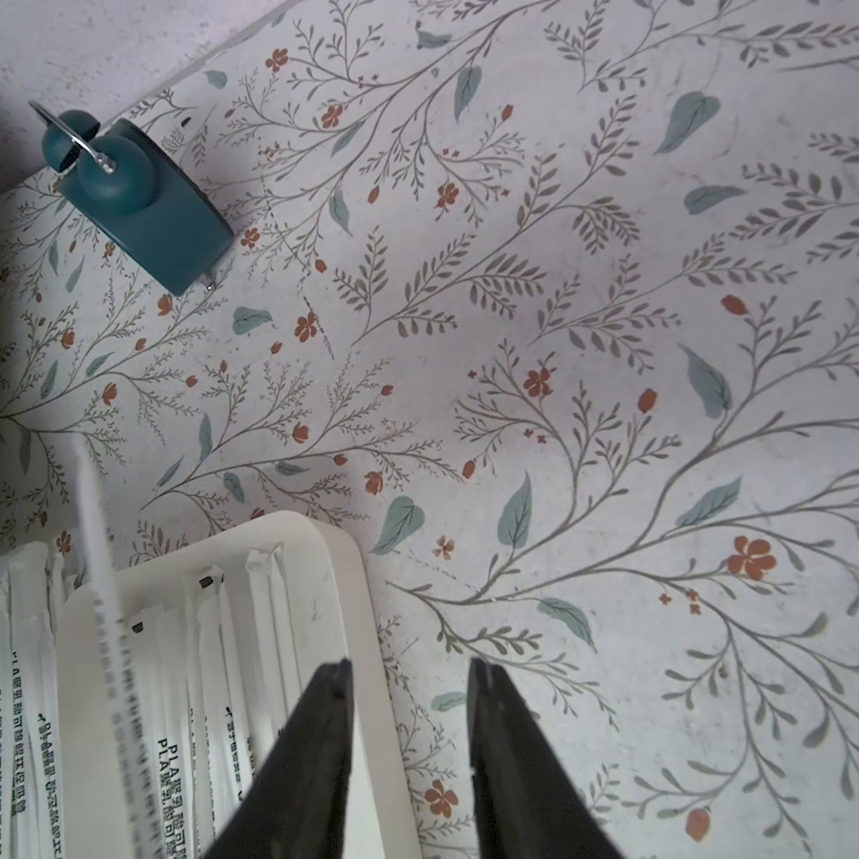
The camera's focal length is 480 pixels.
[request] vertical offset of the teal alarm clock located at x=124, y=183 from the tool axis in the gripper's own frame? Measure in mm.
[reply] up: 79 millimetres
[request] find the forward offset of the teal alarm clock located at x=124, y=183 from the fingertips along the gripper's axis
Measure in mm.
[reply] approximately 219 millimetres
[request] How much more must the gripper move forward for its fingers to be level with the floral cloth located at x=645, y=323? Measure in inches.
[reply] approximately 6.0 inches
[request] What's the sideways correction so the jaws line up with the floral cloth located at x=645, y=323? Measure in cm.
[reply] right: 10.6 centimetres
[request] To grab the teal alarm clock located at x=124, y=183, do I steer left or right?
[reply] left
